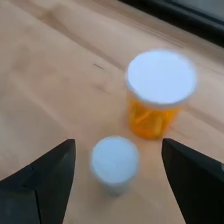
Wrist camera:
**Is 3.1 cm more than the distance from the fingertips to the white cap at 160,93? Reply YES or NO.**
NO

